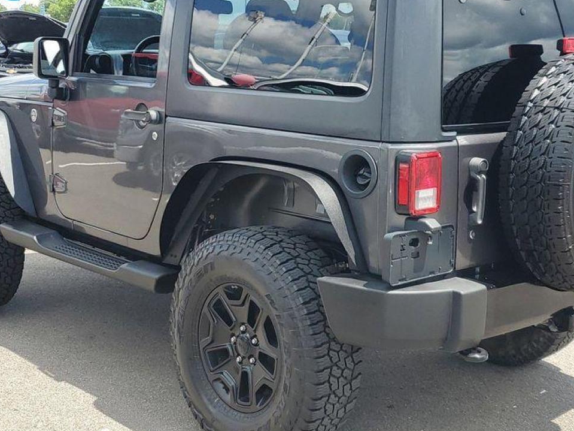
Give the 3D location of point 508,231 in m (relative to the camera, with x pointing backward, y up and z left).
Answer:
(-2.94, -0.06, -0.81)

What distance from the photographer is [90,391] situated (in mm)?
3906

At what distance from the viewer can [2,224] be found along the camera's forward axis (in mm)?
4571

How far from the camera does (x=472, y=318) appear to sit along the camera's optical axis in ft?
9.29

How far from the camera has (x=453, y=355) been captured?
4.43 m

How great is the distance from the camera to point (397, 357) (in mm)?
4357

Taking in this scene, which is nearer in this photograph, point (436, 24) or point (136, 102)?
point (436, 24)

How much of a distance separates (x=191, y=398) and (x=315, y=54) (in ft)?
4.94

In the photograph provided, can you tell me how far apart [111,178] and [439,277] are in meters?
1.80

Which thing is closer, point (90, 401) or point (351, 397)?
point (351, 397)

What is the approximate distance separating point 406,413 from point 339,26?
1.80 metres

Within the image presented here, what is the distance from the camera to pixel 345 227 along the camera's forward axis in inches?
113

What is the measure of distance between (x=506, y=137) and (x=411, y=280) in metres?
0.63

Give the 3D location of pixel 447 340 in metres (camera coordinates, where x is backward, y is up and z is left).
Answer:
(-2.83, -0.44, -0.56)

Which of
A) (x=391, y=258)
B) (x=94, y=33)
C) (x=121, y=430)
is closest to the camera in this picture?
(x=391, y=258)

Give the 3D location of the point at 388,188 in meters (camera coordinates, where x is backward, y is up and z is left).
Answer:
(-2.77, 0.09, -0.35)

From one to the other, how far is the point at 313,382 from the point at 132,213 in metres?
1.40

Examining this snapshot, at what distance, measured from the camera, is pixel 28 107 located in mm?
4542

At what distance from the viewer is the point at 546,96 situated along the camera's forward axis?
2850mm

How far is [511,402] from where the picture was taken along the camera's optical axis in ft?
12.7

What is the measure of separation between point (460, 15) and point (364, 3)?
363mm

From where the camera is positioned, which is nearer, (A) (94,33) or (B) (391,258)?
(B) (391,258)

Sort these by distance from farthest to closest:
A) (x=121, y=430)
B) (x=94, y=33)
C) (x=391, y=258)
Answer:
1. (x=94, y=33)
2. (x=121, y=430)
3. (x=391, y=258)
